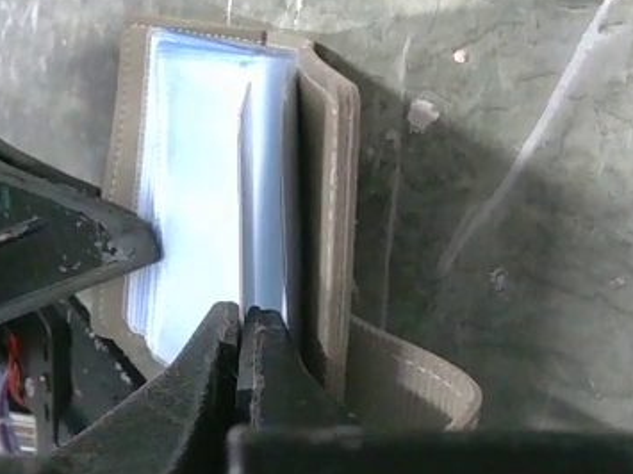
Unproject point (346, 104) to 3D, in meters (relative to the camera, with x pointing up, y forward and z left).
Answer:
(0.026, 0.152, -0.006)

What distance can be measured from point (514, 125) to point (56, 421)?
0.317m

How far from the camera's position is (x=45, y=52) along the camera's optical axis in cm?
36.6

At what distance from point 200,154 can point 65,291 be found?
71mm

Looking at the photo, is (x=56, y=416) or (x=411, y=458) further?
(x=56, y=416)

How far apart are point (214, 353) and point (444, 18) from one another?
8.1 centimetres

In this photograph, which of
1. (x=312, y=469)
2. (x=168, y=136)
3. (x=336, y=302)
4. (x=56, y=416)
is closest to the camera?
(x=312, y=469)

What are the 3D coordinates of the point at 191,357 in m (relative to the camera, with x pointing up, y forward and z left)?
(-0.018, 0.118, 0.019)

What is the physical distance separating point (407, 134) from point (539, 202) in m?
0.037

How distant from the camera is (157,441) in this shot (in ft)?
0.275

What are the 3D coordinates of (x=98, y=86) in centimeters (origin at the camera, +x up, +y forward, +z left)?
(6.2, 31.3, 9.0)

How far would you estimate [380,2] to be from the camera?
0.167 m

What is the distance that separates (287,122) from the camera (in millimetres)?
159

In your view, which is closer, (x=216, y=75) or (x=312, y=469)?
(x=312, y=469)

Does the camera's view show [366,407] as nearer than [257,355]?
No

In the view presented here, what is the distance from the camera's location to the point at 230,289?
19.4cm

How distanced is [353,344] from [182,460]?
0.307 ft

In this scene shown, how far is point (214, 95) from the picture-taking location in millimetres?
187

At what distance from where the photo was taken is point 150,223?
23.3cm

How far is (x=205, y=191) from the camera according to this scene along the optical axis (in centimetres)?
19.9

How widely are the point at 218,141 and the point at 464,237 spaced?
6.8cm

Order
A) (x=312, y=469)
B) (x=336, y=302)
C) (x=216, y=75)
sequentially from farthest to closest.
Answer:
(x=216, y=75) > (x=336, y=302) > (x=312, y=469)

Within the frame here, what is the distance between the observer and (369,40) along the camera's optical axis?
0.563ft
